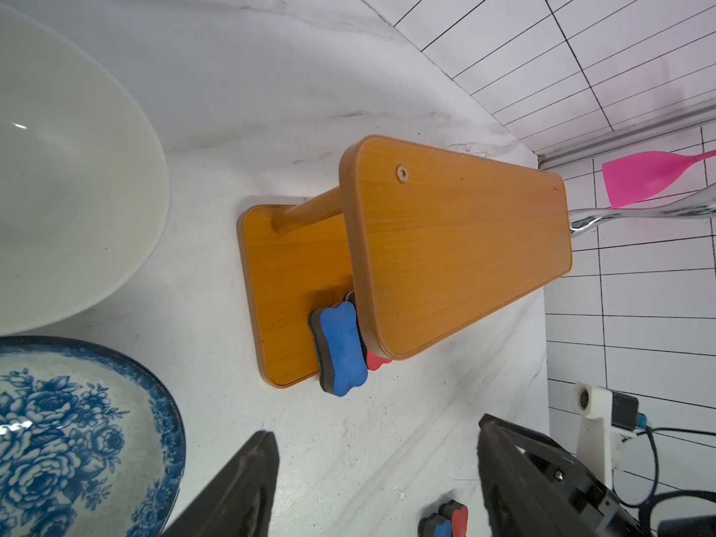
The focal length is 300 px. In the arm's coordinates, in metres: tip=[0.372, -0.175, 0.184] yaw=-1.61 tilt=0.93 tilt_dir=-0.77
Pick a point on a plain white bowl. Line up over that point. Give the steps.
Plain white bowl: at (17, 163)
Going straight down, the gripper lands at: (213, 375)
Error right in the picture ~ -0.109 m
Error up in the picture ~ 0.115 m
Picture right, in the arm's axes = (cos(yaw), sin(yaw)) = (cos(-1.61), sin(-1.61)) = (-0.039, -0.999)
Picture up, in the arm's axes = (-sin(yaw), cos(yaw)) = (0.999, -0.039)
Move = error right * picture right + error up * picture up = -0.109 * (-0.039, -0.999) + 0.115 * (0.999, -0.039) = (0.119, 0.104) m
Goal = tip + move = (0.372, -0.175) + (0.119, 0.104) = (0.491, -0.071) m
Distance to move = sqrt(0.119**2 + 0.104**2) = 0.158 m
Lined up already (within 0.02 m)? 0.158 >= 0.02, so no
